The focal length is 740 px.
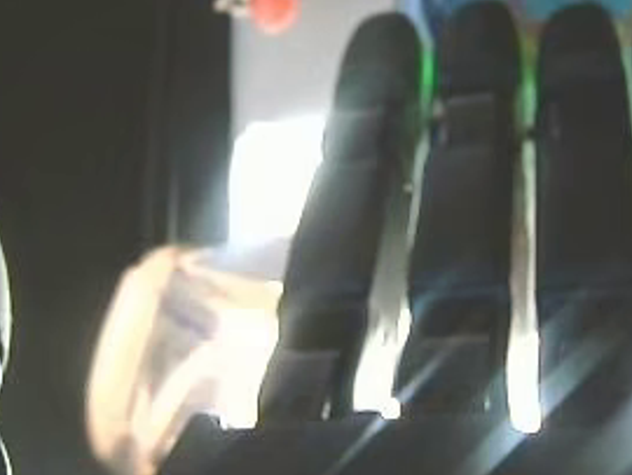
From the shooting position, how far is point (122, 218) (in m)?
0.808

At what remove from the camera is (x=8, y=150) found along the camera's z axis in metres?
0.837

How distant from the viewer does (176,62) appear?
759mm

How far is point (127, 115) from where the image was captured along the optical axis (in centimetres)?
78.8

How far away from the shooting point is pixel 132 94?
0.781m

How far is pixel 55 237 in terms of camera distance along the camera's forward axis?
838mm

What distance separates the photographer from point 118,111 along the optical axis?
790 millimetres

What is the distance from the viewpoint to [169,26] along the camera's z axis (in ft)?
2.466
